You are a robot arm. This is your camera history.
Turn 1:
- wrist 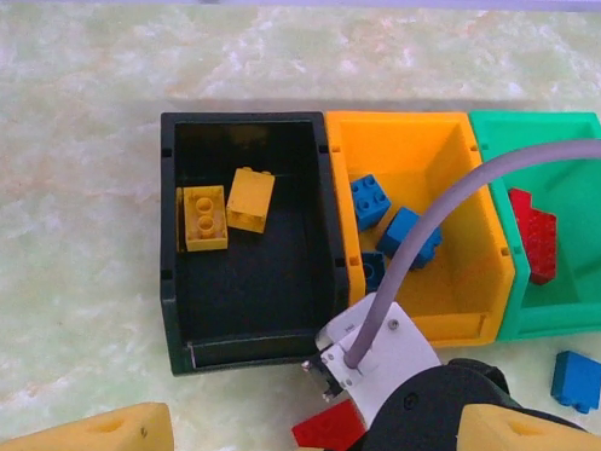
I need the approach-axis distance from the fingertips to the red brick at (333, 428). Still 16.3 cm.
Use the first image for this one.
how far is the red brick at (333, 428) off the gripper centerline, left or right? 1.2 cm to the right.
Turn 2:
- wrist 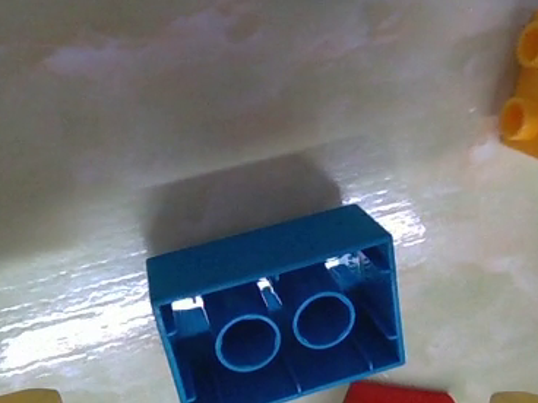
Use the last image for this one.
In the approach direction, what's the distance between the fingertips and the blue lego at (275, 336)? It's 1.9 cm.
